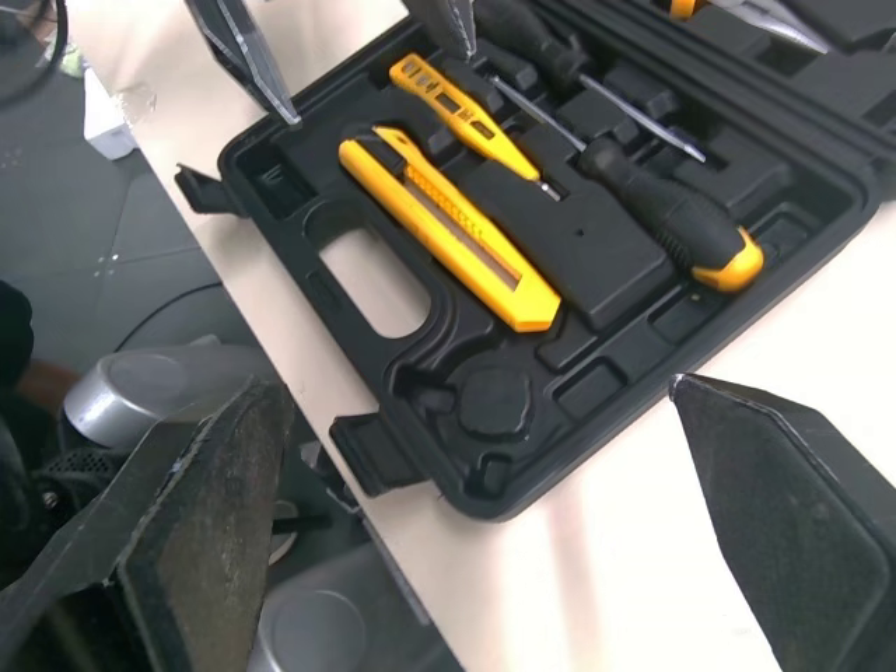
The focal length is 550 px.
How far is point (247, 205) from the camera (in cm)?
26.1
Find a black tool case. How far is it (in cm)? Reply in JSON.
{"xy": [493, 412], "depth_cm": 20.1}
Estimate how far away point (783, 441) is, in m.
0.07
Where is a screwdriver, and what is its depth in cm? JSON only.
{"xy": [697, 234], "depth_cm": 20.1}
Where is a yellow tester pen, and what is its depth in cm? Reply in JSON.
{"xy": [524, 301], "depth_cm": 21.5}
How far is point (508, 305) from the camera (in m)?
0.21
